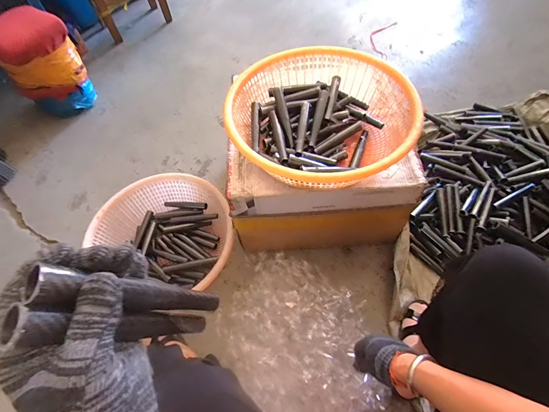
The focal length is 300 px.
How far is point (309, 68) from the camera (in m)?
0.63
